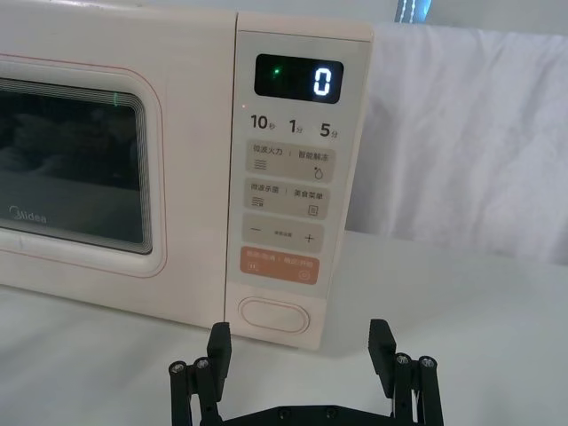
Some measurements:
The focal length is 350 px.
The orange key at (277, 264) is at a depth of 26.2 cm.
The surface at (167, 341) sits 29.6 cm from the camera.
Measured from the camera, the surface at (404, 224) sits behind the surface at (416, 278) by 18.0 cm.
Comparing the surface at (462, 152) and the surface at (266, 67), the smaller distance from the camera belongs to the surface at (266, 67).
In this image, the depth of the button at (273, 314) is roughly 28.0 cm.
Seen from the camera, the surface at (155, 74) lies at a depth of 22.5 cm.
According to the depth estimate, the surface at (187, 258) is 27.6 cm from the camera.
